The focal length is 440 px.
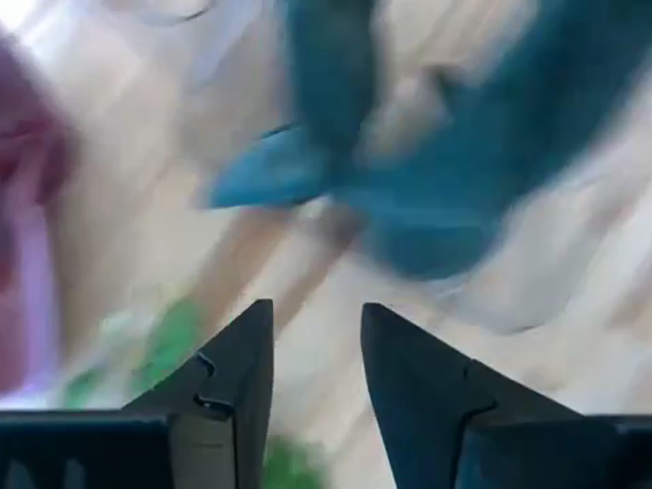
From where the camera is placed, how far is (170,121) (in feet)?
1.150

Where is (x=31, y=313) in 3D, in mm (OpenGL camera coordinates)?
(-202, -47, -283)

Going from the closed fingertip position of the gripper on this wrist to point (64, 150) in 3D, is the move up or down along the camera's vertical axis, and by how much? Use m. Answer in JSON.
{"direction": "up", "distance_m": 0.090}

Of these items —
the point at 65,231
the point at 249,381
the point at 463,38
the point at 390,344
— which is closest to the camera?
the point at 249,381

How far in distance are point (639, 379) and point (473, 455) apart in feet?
1.428

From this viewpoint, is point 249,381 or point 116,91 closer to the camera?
point 249,381

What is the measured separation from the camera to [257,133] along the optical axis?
36.3cm

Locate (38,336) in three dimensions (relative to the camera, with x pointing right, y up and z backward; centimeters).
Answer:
(-20.2, -6.5, -29.1)

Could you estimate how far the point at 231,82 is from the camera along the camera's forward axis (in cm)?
36.1

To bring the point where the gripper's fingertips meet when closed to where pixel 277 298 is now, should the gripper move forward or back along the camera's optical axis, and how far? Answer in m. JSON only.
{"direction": "forward", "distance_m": 0.247}

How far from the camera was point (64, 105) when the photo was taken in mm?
337

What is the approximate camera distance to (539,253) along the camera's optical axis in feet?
1.302

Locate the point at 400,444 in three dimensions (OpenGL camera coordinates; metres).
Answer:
(0.014, -0.038, -0.084)

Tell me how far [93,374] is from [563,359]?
1.282ft

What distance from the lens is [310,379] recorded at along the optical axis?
1.170ft

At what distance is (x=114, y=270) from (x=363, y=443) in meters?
0.245

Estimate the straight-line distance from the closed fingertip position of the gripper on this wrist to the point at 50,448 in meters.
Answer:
0.080

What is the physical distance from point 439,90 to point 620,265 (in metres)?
0.222

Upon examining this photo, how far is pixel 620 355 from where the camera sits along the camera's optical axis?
1.322 ft

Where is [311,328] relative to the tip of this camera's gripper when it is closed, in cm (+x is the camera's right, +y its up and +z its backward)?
(-1.3, -4.8, -25.0)

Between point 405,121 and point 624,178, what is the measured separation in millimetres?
206

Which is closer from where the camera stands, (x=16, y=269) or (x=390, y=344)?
(x=390, y=344)

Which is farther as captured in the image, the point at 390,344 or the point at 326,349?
the point at 326,349

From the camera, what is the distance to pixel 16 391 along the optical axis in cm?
30.7

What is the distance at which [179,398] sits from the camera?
2.30 inches

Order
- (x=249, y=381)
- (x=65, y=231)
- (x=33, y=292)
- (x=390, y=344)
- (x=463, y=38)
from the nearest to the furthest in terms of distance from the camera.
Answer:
(x=249, y=381)
(x=390, y=344)
(x=33, y=292)
(x=65, y=231)
(x=463, y=38)

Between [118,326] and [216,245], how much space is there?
0.329 ft
